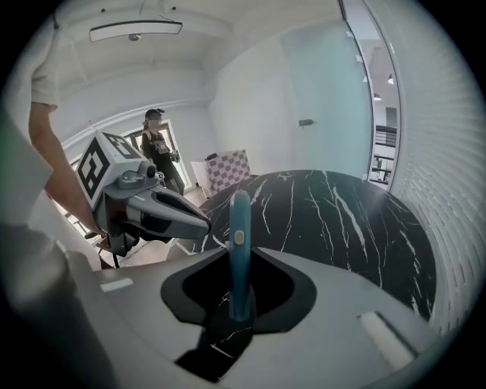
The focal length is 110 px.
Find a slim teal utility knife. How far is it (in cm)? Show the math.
Pixel: (240, 221)
Edge pixels: (229, 255), (250, 256)
Size in pixels = √((250 − 229)² + (256 − 255)²) = 21 px
True size ≈ 1.7 cm
Depth = focal length × true size / size in pixels = 110 × 1.7 / 21 = 8.9 cm
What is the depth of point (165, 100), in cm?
163.8
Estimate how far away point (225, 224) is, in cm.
36.0
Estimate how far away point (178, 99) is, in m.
1.789
